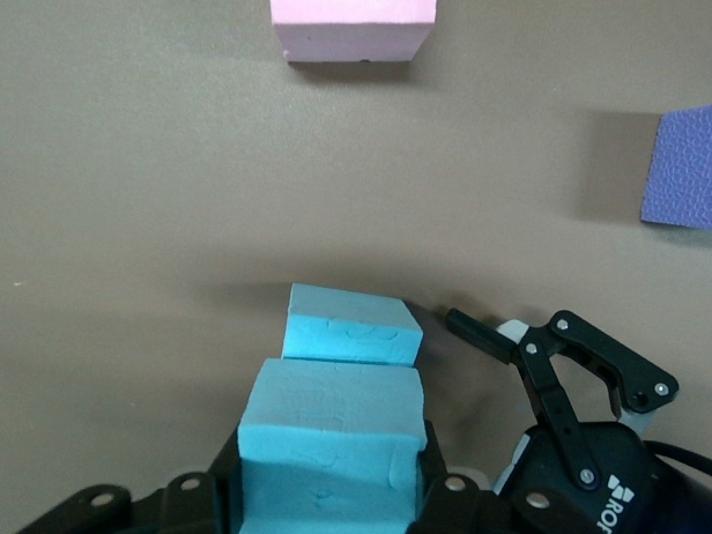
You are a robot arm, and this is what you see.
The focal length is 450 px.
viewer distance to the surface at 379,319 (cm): 20.3
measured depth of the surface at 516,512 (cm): 10.3
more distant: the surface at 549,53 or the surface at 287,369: surface at 549,53
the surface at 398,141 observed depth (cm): 23.8
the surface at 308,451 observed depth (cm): 13.1
